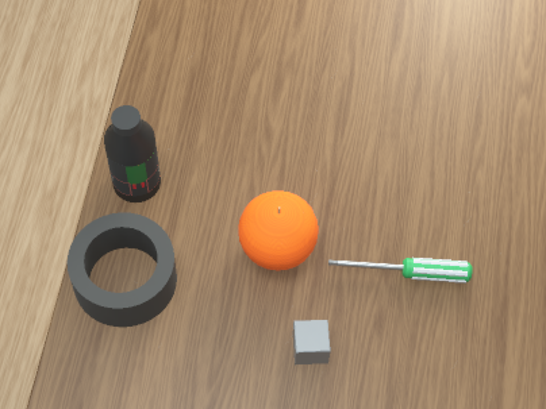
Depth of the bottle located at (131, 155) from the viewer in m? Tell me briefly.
Roughly 1.19 m.
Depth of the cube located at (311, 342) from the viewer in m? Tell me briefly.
Roughly 1.15 m.
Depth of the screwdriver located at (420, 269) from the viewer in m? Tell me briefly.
Roughly 1.21 m.
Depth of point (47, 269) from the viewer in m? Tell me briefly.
Roughly 2.00 m.
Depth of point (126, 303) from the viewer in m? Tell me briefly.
Roughly 1.16 m.
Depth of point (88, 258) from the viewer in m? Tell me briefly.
Roughly 1.20 m.
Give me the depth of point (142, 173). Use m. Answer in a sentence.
It's 1.22 m away.
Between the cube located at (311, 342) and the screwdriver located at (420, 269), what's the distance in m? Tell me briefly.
Straight line: 0.15 m.
